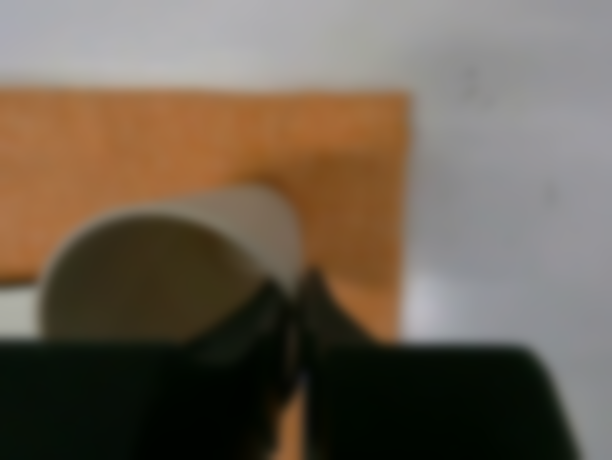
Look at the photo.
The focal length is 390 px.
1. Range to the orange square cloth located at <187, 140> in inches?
9.3in
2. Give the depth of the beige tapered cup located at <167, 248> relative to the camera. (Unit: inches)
7.4in
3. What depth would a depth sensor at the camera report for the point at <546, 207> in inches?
10.1in
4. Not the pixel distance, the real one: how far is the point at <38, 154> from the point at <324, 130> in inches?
7.1in
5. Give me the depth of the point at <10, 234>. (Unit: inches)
10.5in
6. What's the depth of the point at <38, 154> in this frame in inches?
9.6in
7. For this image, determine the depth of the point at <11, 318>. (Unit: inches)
10.8in
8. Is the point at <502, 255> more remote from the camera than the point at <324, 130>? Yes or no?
Yes
